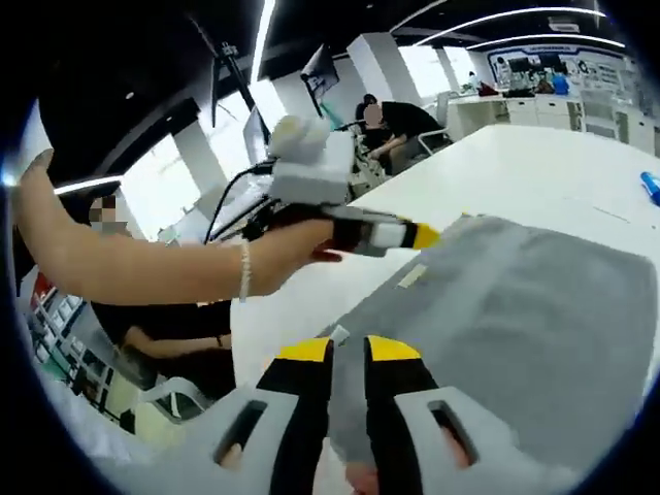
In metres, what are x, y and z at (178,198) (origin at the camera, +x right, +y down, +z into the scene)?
(-3.406, -0.904, 3.605)

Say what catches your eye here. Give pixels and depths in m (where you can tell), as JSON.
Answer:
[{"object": "label", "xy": [413, 275], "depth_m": 0.274}, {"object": "towel", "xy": [526, 309]}]

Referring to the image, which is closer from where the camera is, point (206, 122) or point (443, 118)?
point (443, 118)

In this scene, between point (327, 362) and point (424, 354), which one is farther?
point (424, 354)

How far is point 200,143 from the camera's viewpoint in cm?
352.9

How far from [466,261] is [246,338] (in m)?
0.34

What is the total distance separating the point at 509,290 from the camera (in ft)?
0.60

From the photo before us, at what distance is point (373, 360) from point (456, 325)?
0.502 ft

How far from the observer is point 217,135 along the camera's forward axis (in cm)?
360.4

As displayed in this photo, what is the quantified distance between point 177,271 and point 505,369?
0.29 metres

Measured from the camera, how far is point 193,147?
3.49m

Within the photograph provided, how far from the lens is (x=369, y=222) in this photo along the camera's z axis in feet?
0.63

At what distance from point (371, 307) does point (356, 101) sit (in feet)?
16.29

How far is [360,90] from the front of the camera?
13.164 feet

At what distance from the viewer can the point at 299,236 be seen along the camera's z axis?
0.591 feet

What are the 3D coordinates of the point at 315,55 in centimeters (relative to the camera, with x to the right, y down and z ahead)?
(-20.6, -148.9, 126.1)

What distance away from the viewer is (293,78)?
378.0 cm

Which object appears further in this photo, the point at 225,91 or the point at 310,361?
the point at 225,91
